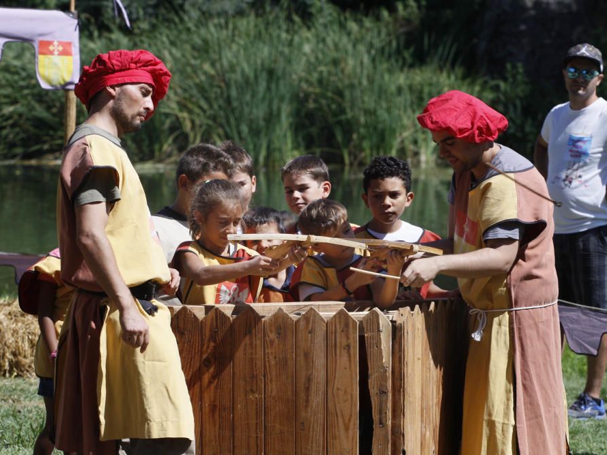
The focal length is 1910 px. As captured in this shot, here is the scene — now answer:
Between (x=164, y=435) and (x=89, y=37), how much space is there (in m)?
32.3

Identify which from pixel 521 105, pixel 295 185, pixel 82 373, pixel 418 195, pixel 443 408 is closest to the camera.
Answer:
pixel 82 373

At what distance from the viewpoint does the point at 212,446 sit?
22.7 ft

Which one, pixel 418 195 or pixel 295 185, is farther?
pixel 418 195

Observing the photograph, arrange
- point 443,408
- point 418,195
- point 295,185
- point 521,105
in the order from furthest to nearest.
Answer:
point 521,105 > point 418,195 > point 295,185 > point 443,408

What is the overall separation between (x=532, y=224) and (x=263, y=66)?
21.1 metres

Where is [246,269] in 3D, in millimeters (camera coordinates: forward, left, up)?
(7153, 212, -158)

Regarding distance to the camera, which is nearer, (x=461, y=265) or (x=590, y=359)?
(x=461, y=265)

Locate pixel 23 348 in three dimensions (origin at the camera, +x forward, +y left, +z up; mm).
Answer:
(12566, 1840, -794)

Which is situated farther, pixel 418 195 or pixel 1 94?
pixel 1 94

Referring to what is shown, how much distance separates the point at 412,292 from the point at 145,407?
1.97 metres

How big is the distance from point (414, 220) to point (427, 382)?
1571 cm

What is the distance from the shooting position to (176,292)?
7931mm

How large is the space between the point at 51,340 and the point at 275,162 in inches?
804

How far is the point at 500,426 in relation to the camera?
22.7ft

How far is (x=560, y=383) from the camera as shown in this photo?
7283 mm

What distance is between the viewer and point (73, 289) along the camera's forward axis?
815cm

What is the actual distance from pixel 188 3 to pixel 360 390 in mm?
32959

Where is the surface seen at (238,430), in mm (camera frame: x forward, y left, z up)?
(6829, 232, -724)

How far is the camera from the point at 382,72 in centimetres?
2847

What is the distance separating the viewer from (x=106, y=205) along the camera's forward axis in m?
6.22

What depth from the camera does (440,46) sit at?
3653cm

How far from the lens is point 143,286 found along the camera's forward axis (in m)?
6.40
